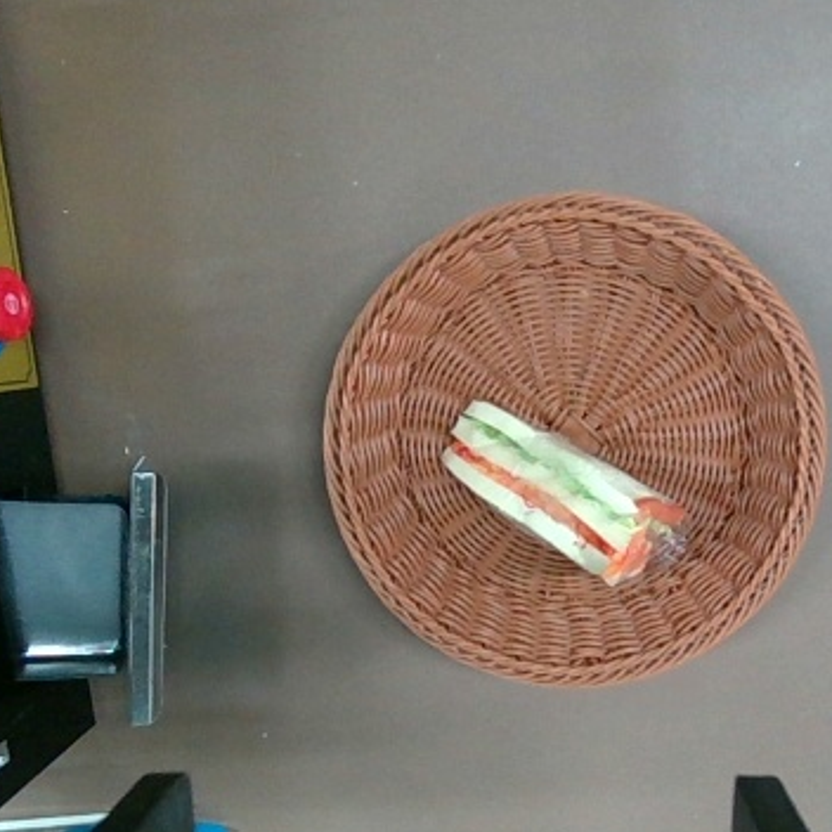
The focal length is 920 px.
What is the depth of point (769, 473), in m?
0.558
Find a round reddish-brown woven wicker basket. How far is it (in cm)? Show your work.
Location: (722, 299)
Opposite edges: (322, 440), (826, 440)
Apparent size = 826 - 322 = 504 px
Actual size ≈ 29.3 cm
Distance from the camera = focal length · actual size / apparent size = 920 · 29.3 / 504 = 53.5 cm
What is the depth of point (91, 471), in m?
0.603
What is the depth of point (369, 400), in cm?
55.0
